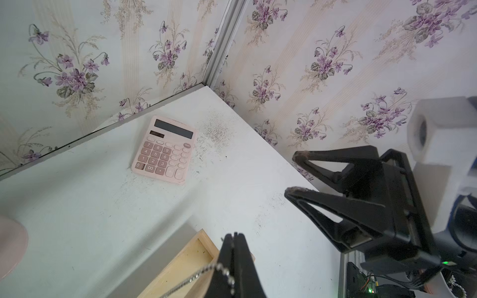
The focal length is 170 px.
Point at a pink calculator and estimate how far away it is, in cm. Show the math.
Position in the image: (161, 160)
Endpoints: (156, 178), (173, 120)
Size in the image = sqrt((173 - 156)^2 + (178 - 120)^2) = 60 px
Physical size: about 14.6 cm
Depth = focal length * physical size / size in the image = 170 * 14.6 / 60 = 41.4 cm
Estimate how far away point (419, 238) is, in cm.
12.4
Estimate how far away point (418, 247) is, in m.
0.12
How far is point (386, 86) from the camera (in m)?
0.45
